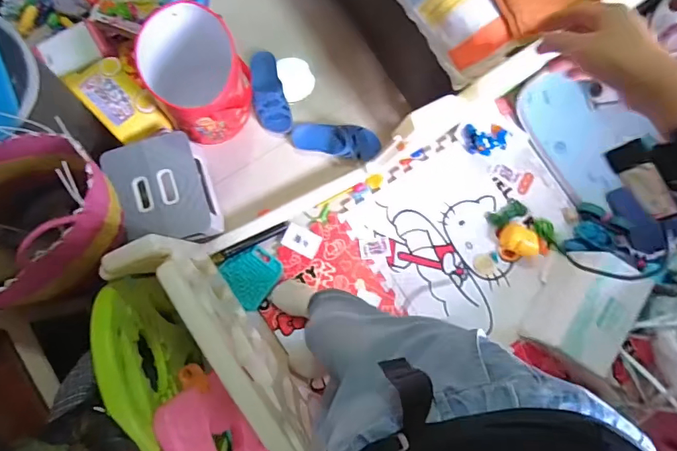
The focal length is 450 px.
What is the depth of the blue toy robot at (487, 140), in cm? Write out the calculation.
Opposite edges: (461, 135), (508, 135)
Real span ~ 14.2 cm
Apparent span = 508 - 461 = 47 px
Distance = focal length * real span / apparent span = 450 * 14.2 / 47 = 136.0 cm
